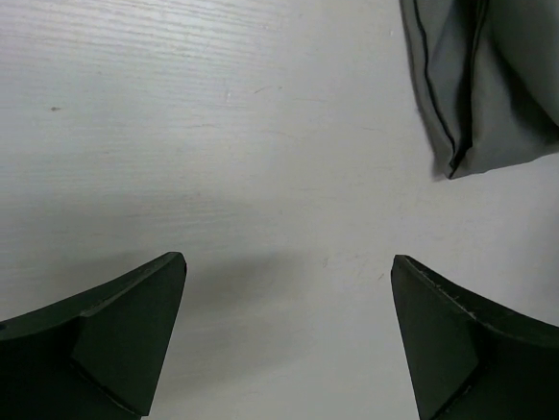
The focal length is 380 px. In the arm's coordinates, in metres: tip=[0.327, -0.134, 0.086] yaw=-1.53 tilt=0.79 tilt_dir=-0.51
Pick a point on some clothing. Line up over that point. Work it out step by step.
Clothing: at (500, 71)
Going straight down, the gripper lands at: (228, 221)
Error right in the image ≈ 0.193 m
Error up in the image ≈ 0.092 m
Image right, in the arm's axes = (cos(yaw), sin(yaw)) = (cos(-1.53), sin(-1.53)) = (0.041, -0.999)
Image up, in the arm's axes = (-sin(yaw), cos(yaw)) = (0.999, 0.041)
Move = error right · image right + error up · image up = 0.193 · (0.041, -0.999) + 0.092 · (0.999, 0.041) = (0.100, -0.189) m
Target = tip + move = (0.327, -0.134) + (0.100, -0.189) = (0.427, -0.323) m
Distance to move = √(0.100² + (-0.189)²) = 0.214 m
Lined up already (within 0.02 m)? 0.214 ≥ 0.02, so no
